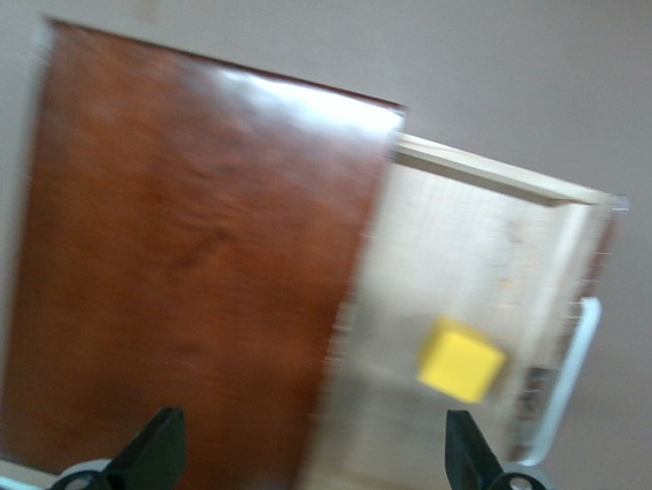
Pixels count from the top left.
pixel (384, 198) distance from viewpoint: 39.1cm
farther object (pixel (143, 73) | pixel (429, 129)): Pixel (429, 129)
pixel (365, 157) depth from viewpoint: 30.1cm
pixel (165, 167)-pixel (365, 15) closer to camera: Pixel (165, 167)
